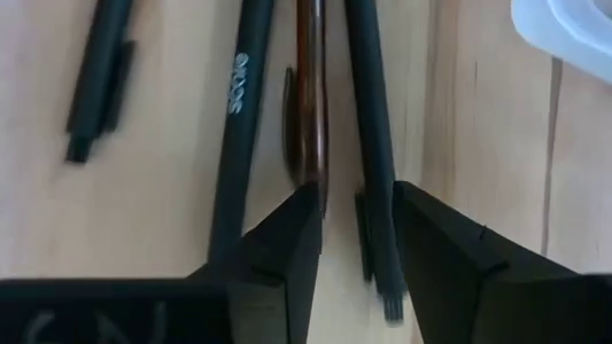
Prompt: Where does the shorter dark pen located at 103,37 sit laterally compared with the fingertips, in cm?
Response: Left 8.1 centimetres.

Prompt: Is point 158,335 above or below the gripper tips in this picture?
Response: Below.

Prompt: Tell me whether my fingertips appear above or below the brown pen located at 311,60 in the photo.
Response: Below.

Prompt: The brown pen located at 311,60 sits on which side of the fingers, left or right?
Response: Left.

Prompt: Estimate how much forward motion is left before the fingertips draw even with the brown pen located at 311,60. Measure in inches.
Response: 1.0 inches.

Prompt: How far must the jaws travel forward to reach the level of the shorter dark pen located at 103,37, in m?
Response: 0.024 metres.

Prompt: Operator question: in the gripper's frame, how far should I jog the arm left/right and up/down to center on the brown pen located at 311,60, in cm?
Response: Left 1.6 centimetres, then up 3.8 centimetres.

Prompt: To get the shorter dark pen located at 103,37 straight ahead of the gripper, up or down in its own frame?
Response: Up.

